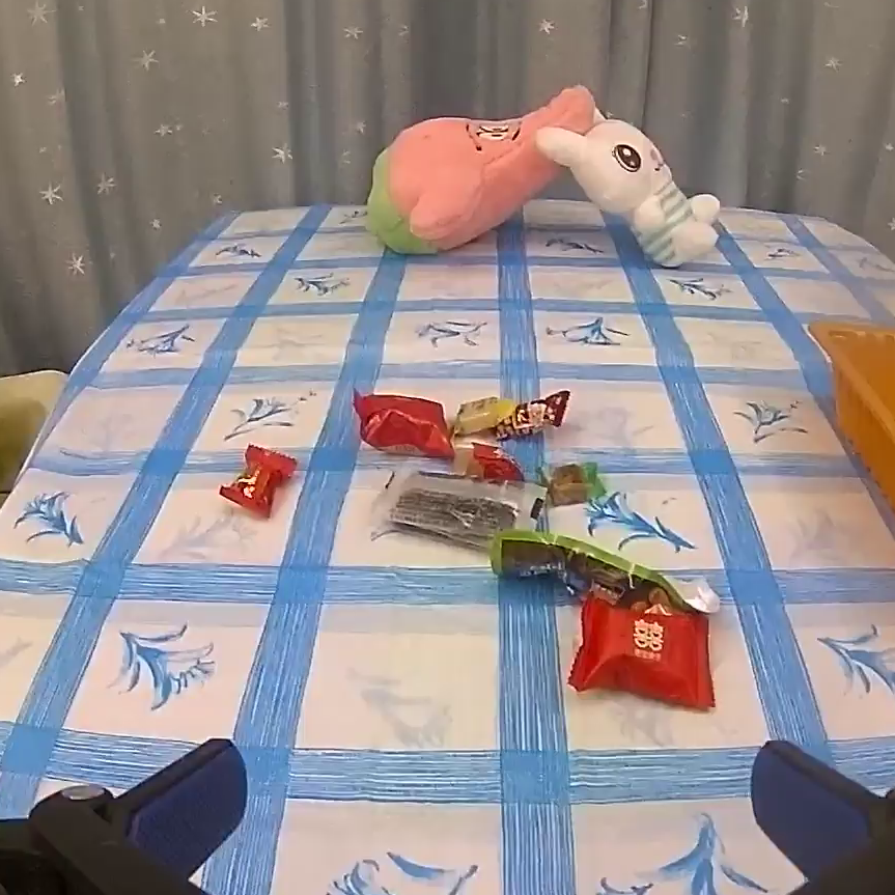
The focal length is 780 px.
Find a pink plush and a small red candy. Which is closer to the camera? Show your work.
Pink plush: at (448, 176), depth ≈ 62.9 cm
Small red candy: at (396, 424), depth ≈ 44.6 cm
Compare the depths: 44.6 < 62.9
Closer: small red candy
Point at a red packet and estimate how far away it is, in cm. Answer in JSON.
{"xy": [252, 490], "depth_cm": 41.5}
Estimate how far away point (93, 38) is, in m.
0.701
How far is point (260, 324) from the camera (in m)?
0.597
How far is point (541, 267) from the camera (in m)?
0.682
